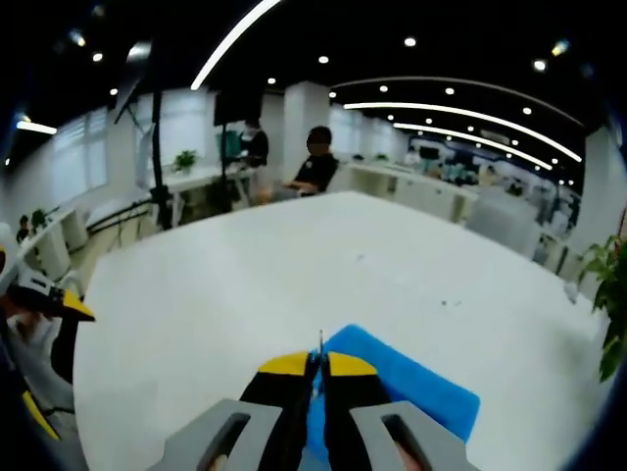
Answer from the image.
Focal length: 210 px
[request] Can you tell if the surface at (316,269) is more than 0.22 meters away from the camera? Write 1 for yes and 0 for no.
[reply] 1
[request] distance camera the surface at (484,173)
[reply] 3.14 meters
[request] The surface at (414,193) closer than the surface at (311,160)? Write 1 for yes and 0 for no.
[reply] 0
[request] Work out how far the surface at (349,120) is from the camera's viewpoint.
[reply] 4.19 meters
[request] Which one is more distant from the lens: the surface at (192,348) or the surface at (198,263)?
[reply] the surface at (198,263)
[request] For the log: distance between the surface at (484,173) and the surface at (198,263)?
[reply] 5.01 meters
